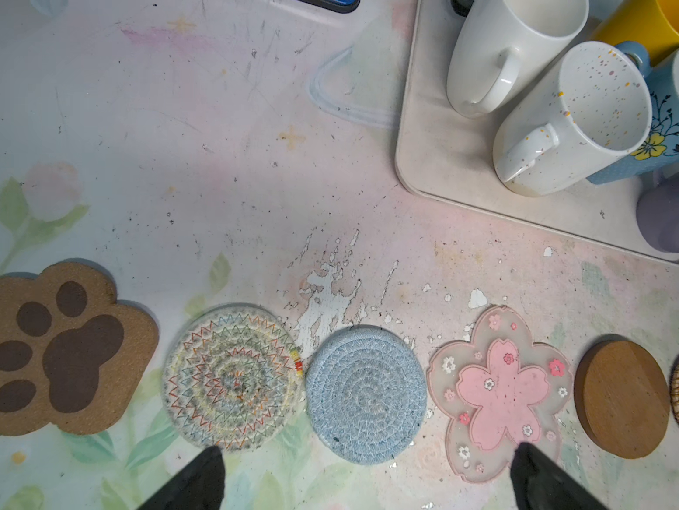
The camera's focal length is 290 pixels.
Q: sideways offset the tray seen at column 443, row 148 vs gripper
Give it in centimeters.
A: 8.2 cm to the right
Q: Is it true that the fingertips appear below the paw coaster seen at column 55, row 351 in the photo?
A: yes
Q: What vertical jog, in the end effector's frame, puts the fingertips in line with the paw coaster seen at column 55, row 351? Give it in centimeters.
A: 4.6 cm down
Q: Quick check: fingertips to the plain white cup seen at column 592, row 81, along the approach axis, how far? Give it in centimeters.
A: 24.0 cm
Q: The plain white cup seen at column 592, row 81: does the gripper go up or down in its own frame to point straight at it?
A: up
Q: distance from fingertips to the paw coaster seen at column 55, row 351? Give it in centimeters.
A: 25.1 cm
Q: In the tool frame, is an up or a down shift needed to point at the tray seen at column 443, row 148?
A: up
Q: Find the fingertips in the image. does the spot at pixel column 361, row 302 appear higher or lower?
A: higher
